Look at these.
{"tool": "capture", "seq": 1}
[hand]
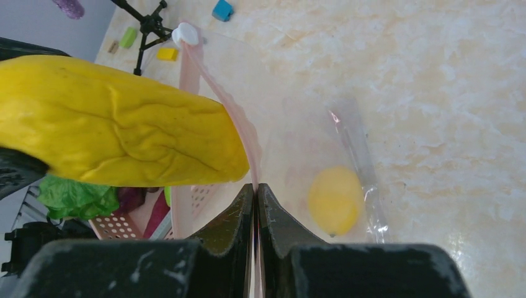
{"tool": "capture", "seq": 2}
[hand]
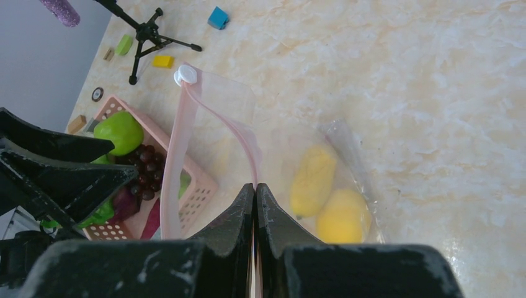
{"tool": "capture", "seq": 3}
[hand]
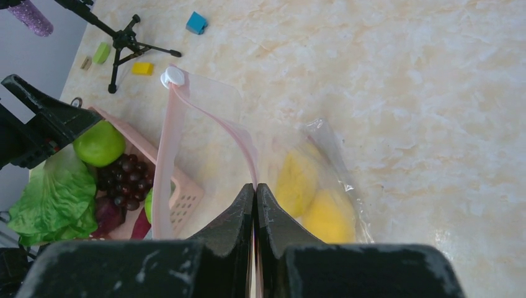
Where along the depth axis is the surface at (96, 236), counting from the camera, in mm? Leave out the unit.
475
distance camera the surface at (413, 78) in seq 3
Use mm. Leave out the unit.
378
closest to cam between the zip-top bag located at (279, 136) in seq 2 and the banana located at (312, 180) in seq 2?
banana
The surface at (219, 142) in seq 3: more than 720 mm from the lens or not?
No
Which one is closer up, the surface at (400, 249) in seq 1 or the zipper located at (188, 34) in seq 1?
surface at (400, 249) in seq 1
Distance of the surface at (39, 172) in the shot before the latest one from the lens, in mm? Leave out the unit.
234
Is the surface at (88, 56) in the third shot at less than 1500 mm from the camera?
Yes
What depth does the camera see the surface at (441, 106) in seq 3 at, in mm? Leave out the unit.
356
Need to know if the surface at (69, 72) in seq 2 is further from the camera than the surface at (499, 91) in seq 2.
Yes
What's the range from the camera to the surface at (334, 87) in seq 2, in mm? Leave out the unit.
426
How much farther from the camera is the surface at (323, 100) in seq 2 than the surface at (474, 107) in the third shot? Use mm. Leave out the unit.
87
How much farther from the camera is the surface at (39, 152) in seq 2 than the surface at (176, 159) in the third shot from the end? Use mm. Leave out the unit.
191
